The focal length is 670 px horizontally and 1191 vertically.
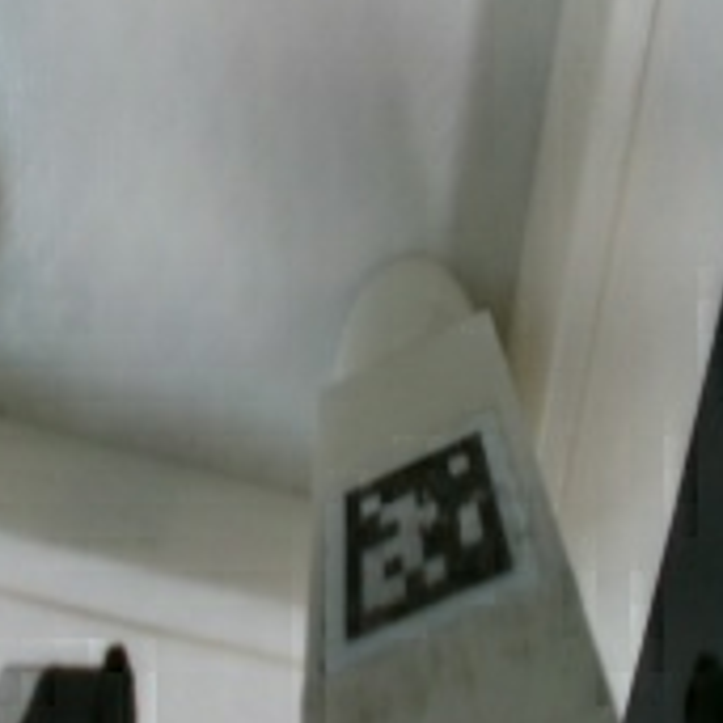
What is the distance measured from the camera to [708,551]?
157mm

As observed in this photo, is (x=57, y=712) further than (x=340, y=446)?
No

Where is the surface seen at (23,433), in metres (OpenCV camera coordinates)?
(-0.072, 0.009, 0.143)

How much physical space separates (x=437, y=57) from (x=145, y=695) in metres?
0.090

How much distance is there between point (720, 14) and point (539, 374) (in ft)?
0.139

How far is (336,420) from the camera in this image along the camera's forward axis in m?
0.108

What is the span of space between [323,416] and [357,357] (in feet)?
0.068

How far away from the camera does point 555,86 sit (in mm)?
129

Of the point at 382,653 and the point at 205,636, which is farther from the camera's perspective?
the point at 205,636

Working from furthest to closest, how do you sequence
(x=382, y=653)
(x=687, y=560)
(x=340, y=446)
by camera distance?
(x=687, y=560) > (x=340, y=446) > (x=382, y=653)

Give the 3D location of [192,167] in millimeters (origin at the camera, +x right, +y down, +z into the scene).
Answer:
(-34, -22, 135)

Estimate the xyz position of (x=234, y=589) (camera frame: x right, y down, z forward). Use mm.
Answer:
(-24, 24, 126)

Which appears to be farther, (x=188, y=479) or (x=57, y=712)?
(x=188, y=479)

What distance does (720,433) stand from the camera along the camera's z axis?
15.0 cm

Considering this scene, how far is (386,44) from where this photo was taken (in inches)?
5.12

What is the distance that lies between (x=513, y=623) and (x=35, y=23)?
0.110 metres

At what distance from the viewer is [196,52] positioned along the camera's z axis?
0.426 feet

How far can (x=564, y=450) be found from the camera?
119 millimetres

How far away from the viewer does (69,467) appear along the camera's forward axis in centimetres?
13.8

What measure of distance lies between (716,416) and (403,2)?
87 millimetres

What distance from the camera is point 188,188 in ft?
0.445

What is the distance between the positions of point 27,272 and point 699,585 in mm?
155

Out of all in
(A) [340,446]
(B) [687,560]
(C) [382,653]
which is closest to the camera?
(C) [382,653]
